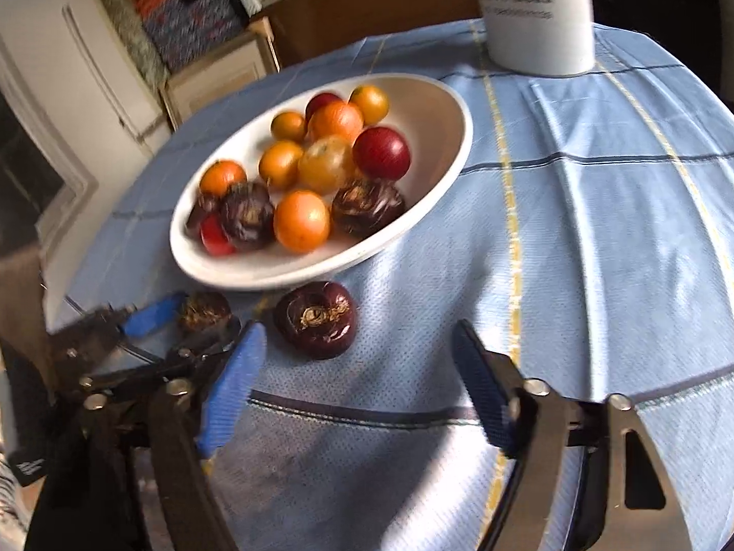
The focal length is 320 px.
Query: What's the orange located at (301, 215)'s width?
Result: 3.4 centimetres.
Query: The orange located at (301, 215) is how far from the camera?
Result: 17.8 centimetres.
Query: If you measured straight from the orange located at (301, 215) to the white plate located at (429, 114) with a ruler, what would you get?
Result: 14.3 centimetres.
